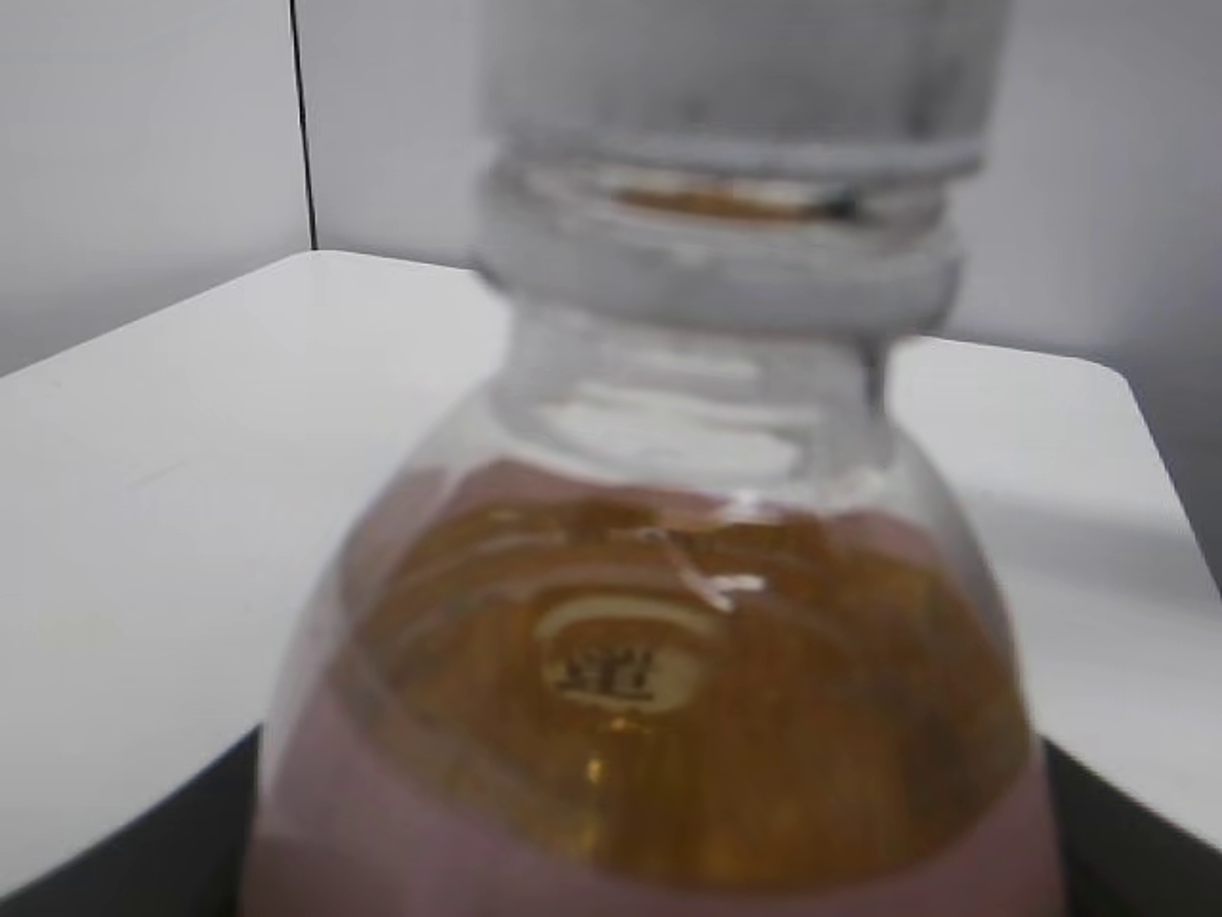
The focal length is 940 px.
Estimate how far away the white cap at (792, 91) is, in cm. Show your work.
True span: about 31.8 cm
Opposite edges: (487, 91), (991, 91)
Apparent span = 991 - 487 = 504 px
Depth = focal length * true span / apparent span = 940 * 31.8 / 504 = 59.3 cm
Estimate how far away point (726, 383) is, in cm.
51.0
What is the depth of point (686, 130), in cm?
57.8
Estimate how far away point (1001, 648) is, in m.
0.330
